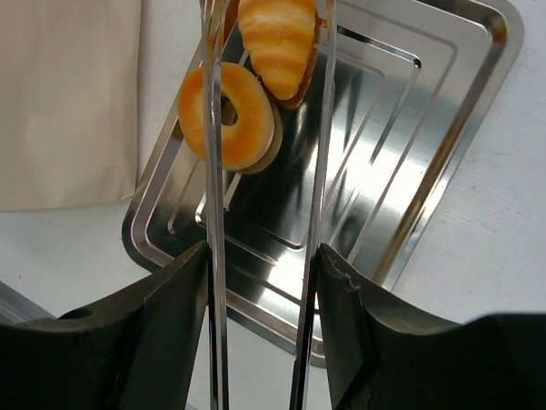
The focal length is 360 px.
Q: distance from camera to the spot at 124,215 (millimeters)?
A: 373
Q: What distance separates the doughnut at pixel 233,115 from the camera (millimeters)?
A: 316
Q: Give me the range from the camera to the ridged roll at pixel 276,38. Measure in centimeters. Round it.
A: 29
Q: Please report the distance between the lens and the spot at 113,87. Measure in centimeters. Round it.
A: 31
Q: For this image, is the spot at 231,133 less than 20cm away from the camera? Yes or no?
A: no
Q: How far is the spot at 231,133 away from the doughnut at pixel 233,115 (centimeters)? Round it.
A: 2
